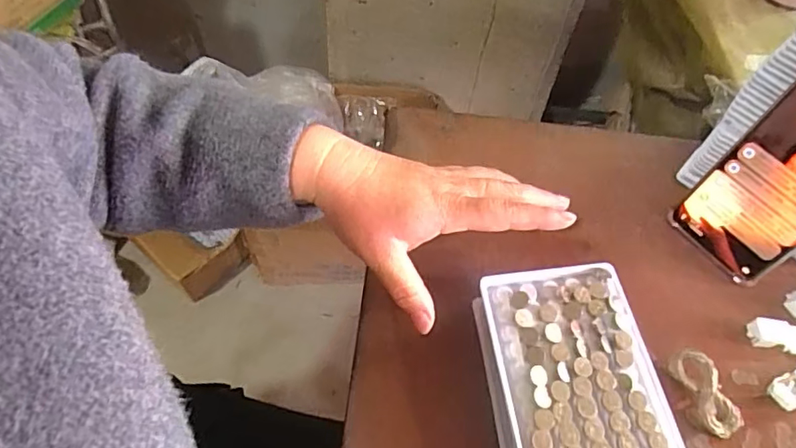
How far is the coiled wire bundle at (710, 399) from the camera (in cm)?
34.8
